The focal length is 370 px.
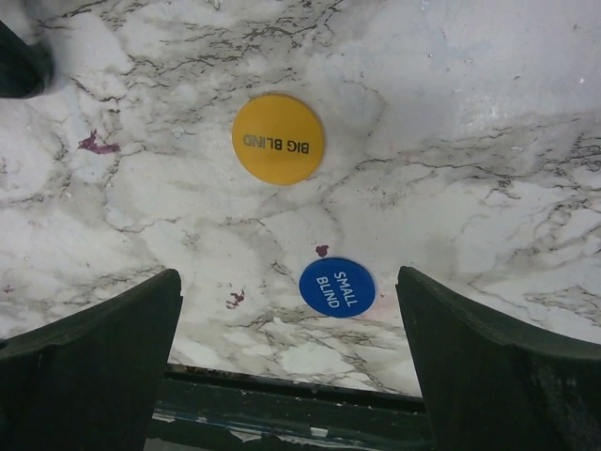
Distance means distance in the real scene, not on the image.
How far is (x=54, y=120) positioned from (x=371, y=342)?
247 mm

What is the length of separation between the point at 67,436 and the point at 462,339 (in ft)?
0.296

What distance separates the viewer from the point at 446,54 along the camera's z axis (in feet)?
0.503

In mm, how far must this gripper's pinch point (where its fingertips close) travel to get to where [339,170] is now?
71

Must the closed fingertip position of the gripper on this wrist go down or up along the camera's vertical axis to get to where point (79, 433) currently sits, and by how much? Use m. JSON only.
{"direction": "down", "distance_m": 0.026}

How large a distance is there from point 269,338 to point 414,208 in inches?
6.13

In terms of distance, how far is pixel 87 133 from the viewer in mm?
213

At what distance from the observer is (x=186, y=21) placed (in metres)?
0.167

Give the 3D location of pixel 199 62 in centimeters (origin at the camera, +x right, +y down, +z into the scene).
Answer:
(-5.0, -8.0, 17.7)

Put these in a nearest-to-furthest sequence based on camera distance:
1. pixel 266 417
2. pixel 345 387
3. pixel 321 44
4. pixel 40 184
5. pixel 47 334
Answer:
1. pixel 47 334
2. pixel 321 44
3. pixel 40 184
4. pixel 345 387
5. pixel 266 417

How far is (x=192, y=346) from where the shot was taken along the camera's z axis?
312mm

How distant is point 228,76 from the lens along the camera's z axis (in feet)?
0.582

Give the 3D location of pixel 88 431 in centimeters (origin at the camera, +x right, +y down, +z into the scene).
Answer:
(-4.9, 4.7, 8.3)

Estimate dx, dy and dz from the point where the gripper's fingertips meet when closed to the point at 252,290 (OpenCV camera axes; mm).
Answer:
(-30, 24, 109)

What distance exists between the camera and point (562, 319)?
0.714 feet

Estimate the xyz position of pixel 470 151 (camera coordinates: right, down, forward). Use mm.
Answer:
(79, -36, 174)

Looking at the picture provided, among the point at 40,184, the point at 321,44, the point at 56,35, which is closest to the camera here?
the point at 321,44

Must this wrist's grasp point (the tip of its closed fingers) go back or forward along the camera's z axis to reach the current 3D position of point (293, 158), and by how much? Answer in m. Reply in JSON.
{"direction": "forward", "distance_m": 0.042}

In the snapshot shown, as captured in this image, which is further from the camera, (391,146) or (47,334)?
(391,146)

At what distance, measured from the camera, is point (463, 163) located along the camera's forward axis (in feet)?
0.584

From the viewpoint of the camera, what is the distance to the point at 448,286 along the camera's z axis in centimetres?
22.1

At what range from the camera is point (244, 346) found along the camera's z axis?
11.68 inches

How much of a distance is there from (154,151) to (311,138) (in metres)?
0.093

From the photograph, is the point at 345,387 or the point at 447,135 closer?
the point at 447,135

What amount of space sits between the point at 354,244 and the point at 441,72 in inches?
4.02

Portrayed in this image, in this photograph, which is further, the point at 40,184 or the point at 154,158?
the point at 40,184

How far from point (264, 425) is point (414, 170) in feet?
0.997
